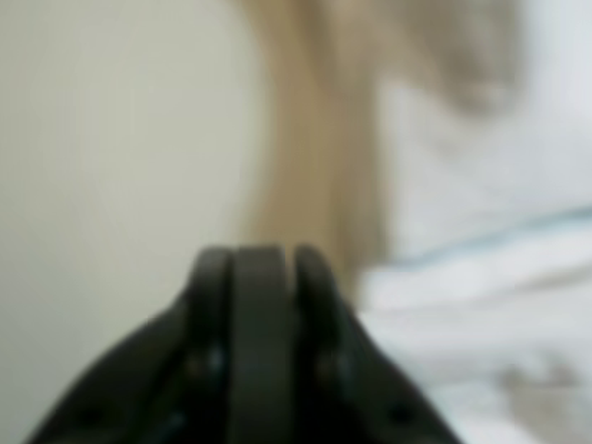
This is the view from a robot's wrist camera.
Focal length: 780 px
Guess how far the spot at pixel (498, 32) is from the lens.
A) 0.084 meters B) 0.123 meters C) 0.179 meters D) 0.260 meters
C
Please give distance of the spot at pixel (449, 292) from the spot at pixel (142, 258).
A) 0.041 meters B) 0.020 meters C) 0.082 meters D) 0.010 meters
C
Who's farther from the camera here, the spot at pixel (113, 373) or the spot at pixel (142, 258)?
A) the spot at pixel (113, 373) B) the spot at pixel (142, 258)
B
